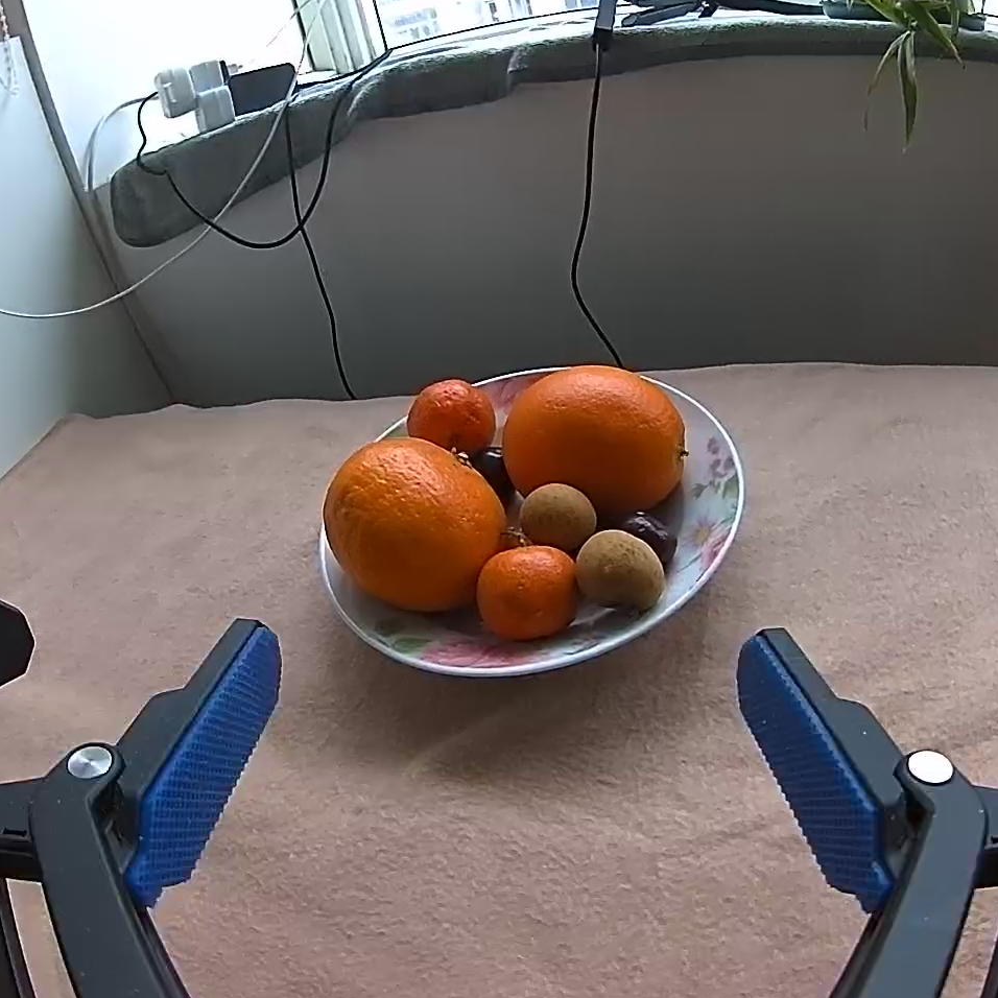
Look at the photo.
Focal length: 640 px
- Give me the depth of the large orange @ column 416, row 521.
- 8.5 inches
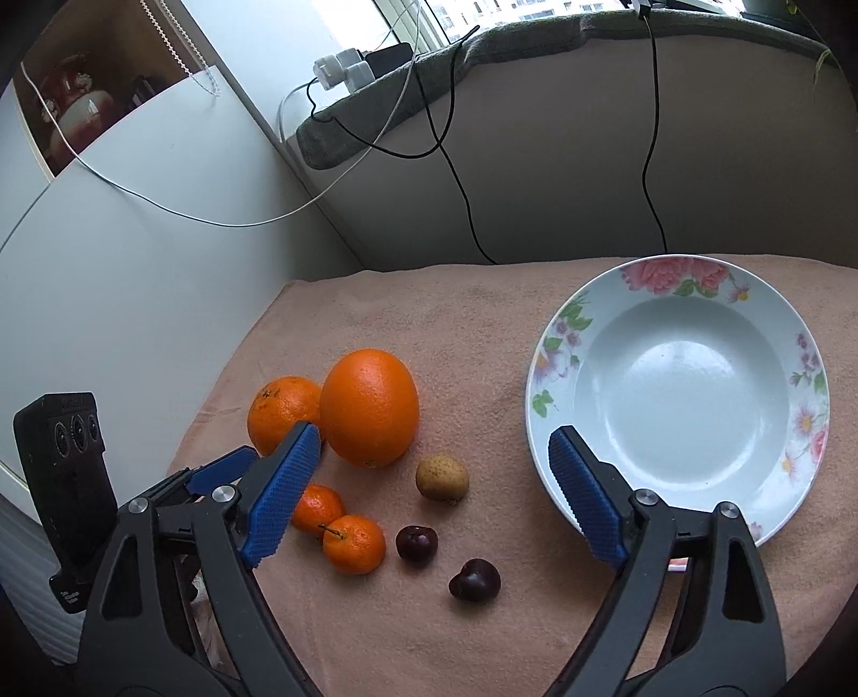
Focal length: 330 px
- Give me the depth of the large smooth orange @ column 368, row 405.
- 7.2 inches
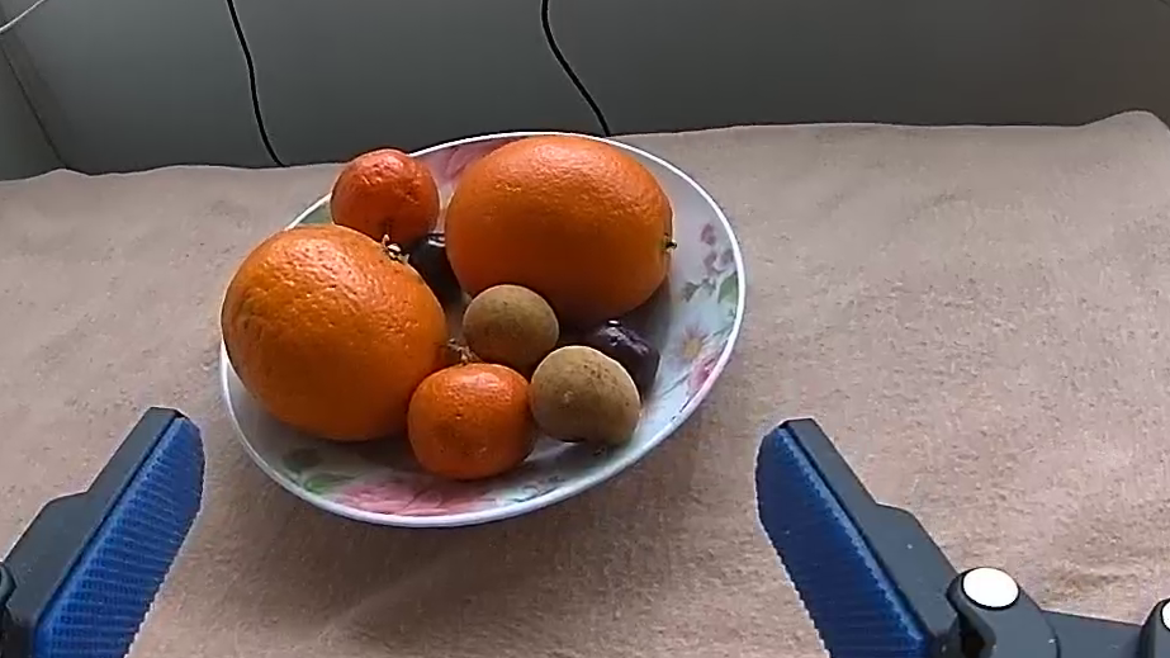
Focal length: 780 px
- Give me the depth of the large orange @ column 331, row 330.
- 8.3 inches
